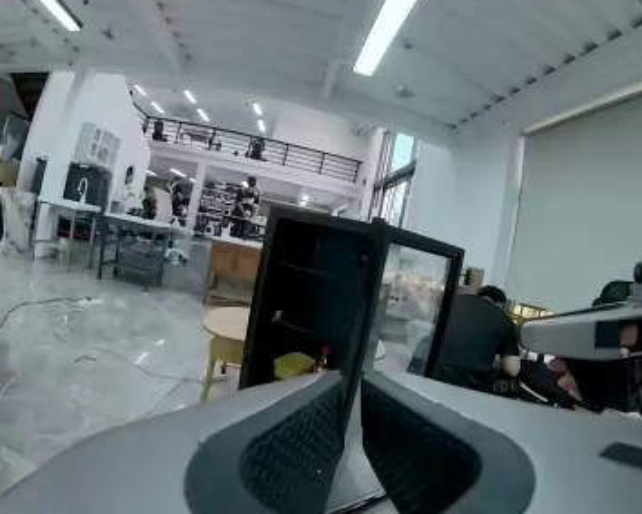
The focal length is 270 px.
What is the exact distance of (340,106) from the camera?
114.30 inches

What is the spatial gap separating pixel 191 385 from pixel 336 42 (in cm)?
267.2

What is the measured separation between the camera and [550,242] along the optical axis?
5.867 ft

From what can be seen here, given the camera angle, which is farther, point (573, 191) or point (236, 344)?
point (573, 191)

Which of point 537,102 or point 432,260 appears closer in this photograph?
point 432,260

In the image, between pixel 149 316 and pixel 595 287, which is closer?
pixel 595 287

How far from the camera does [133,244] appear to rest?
260.1 centimetres

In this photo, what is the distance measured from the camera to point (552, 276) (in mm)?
1746

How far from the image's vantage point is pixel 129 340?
155.0cm

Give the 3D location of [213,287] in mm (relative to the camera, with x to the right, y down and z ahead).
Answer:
(-1111, 321, 2776)

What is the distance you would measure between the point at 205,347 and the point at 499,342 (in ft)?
5.798

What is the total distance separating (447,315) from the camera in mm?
773

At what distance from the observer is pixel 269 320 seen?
33.41 inches

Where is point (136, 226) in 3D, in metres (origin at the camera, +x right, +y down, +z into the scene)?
(-1.860, -0.287, 2.540)

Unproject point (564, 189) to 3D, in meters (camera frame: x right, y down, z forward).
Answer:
(1.947, -0.524, 1.660)

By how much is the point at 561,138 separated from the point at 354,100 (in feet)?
7.293

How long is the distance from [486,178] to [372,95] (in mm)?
1627

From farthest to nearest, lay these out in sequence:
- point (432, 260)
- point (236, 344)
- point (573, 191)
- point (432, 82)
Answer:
point (432, 82) → point (573, 191) → point (236, 344) → point (432, 260)

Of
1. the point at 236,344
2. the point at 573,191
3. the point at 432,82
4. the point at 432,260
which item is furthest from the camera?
the point at 432,82

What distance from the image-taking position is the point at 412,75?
2.304 metres

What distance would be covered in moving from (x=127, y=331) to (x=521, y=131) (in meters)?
3.575

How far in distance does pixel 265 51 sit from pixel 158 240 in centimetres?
217.7

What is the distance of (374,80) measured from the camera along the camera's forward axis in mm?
2566
